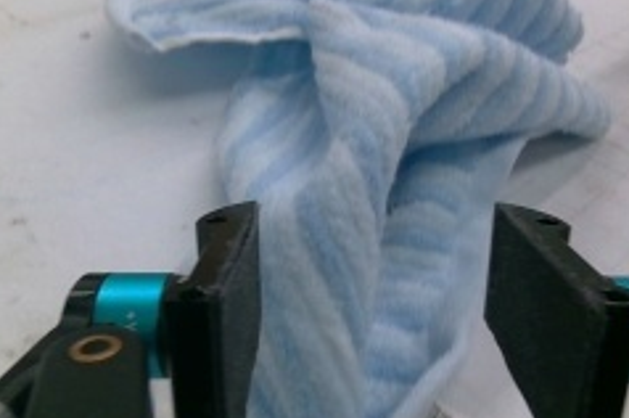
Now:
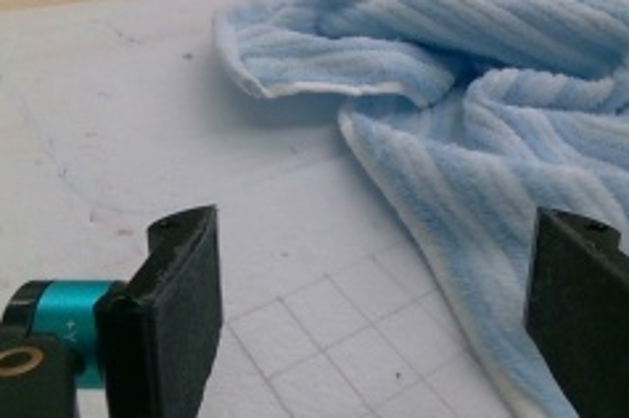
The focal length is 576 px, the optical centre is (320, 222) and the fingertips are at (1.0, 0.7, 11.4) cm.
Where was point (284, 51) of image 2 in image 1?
[177, 7]
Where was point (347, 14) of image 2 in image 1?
out of view
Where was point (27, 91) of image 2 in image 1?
out of view
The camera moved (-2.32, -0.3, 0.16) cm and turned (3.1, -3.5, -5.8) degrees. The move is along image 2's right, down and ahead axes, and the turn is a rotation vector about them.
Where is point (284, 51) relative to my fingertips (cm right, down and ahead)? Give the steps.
In image 1: (177, 7)
Lens distortion: small
With the camera's turn undone = (177, 7) rotated by (-3.1, 3.5, 5.8) degrees = (236, 33)
Parallax in x = 236 − 284 = -48 px
Pixels from centre = 236 − 320 = -84 px
Depth = (focal length × move right − pixels from centre × move ahead) / parallax = (576 × (-2.32) − (-84) × 0.16) / (-48) = (-1336.32 − (-13.44)) / (-48) = -1322.88 / (-48) = 27.6 cm
Right of the camera = (x − centre x) × depth / focal length = (284 − 320) × 27.6 / 576 = -1.7 cm
Down from the camera = (y − centre y) × depth / focal length = (51 − 222) × 27.6 / 576 = -8.2 cm
From the fingertips = (right, down, depth) − fingertips = (-1.7, -8.2, 27.6) − (1.0, 0.7, 11.4) = (-2.7, -8.9, 16.2) cm
Between the fingers? no
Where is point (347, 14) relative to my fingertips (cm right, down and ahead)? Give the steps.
In image 1: out of view, so can't triangulate
Depth by eye ≈ 29.6 cm
Right of the camera = (x − centre x) × depth / focal length = (347 − 320) × 29.6 / 576 = 1.4 cm
Down from the camera = (y − centre y) × depth / focal length = (14 − 222) × 29.6 / 576 = -10.7 cm
From the fingertips = (right, down, depth) − fingertips = (1.4, -10.7, 29.6) − (1.0, 0.7, 11.4) = (0.4, -11.4, 18.2) cm
Between the fingers? no
